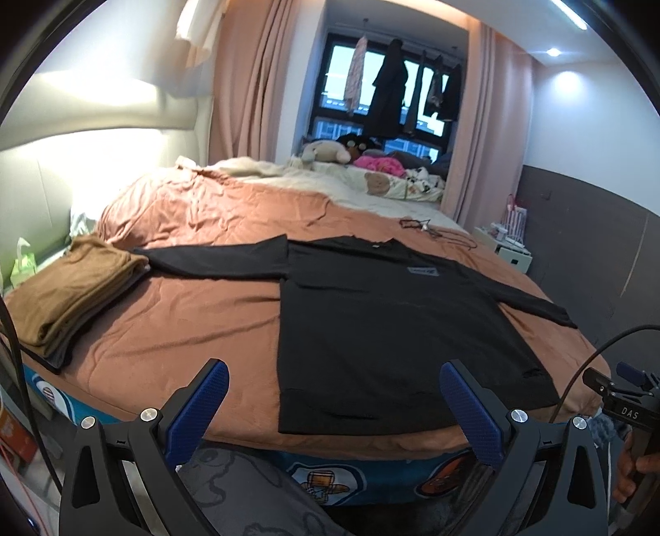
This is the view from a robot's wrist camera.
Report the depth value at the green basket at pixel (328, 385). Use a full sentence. I don't see the green basket anywhere in the frame.
How far are the black long-sleeved shirt at pixel (392, 322) and the spot at pixel (229, 410) from each other? Tell me briefly. Approximately 11.7 inches.
